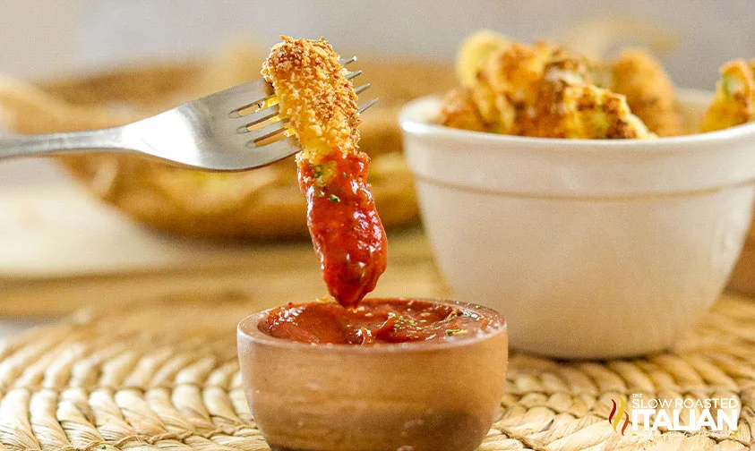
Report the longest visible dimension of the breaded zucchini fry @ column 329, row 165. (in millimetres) 79 mm
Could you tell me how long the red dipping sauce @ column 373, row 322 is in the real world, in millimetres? 69 mm
